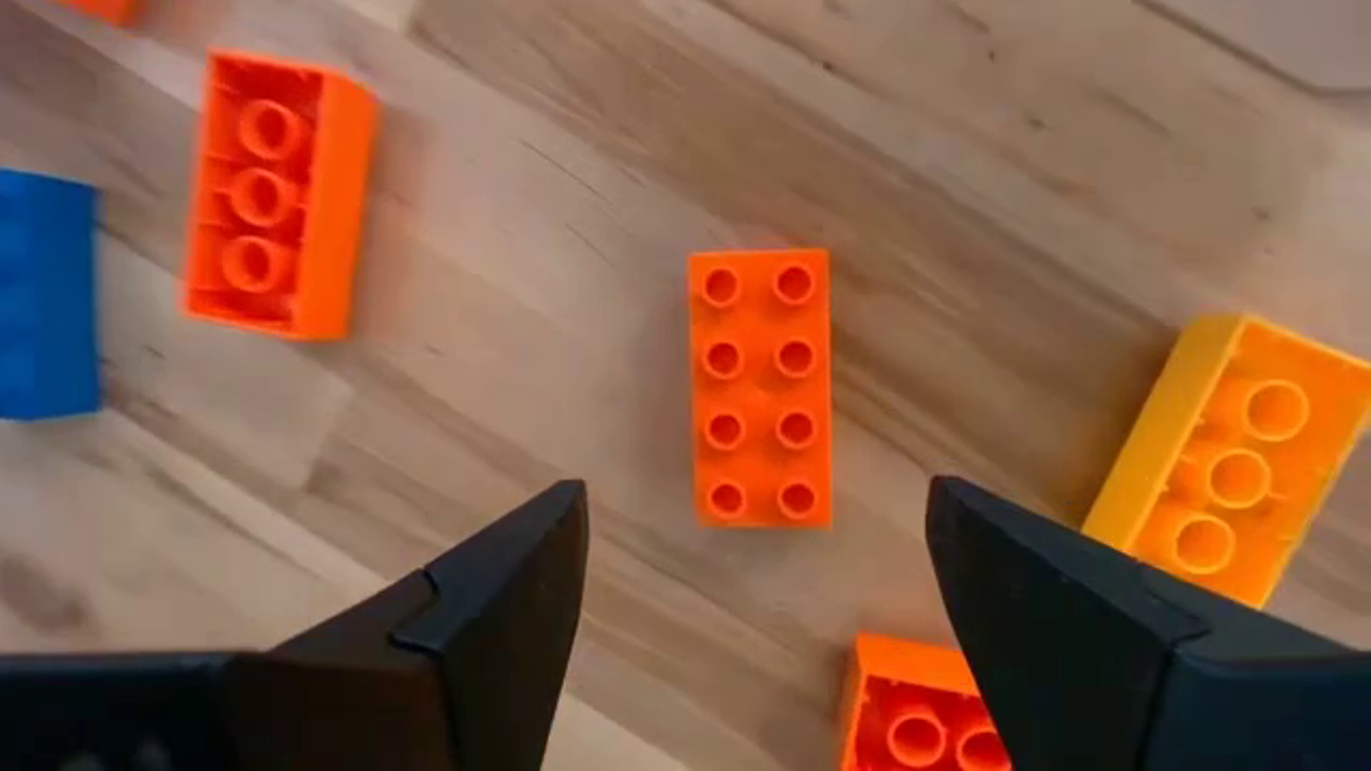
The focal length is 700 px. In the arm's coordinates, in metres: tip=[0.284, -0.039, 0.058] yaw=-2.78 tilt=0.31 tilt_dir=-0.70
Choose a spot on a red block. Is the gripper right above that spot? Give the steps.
Red block: pixel (759, 386)
Where the gripper would land: (776, 450)
Error right in the picture ≈ -0.004 m
Error up in the picture ≈ 0.014 m
Picture right, in the arm's axes = (cos(yaw), sin(yaw)) = (cos(-2.78), sin(-2.78)) = (-0.935, -0.354)
Picture up, in the arm's axes = (-sin(yaw), cos(yaw)) = (0.354, -0.935)
Move = error right × picture right + error up × picture up = -0.004 × (-0.935, -0.354) + 0.014 × (0.354, -0.935) = (0.009, -0.012) m
Target = tip + move = (0.284, -0.039) + (0.009, -0.012) = (0.293, -0.051) m
Distance to move = √(0.009² + (-0.012)²) = 0.015 m
Lined up (within 0.02 m)? 0.015 < 0.02, so yes
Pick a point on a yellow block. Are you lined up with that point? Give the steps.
Yellow block: pixel (1211, 463)
Where the gripper would land: (776, 450)
Error right in the picture ≈ 0.094 m
Error up in the picture ≈ -0.001 m
Picture right, in the arm's axes = (cos(yaw), sin(yaw)) = (cos(-2.78), sin(-2.78)) = (-0.935, -0.354)
Picture up, in the arm's axes = (-sin(yaw), cos(yaw)) = (0.354, -0.935)
Move = error right × picture right + error up × picture up = 0.094 × (-0.935, -0.354) + (-0.001) × (0.354, -0.935) = (-0.088, -0.032) m
Target = tip + move = (0.284, -0.039) + (-0.088, -0.032) = (0.196, -0.071) m
Distance to move = √((-0.088)² + (-0.032)²) = 0.094 m
Lined up (within 0.02 m)? 0.094 ≥ 0.02, so no
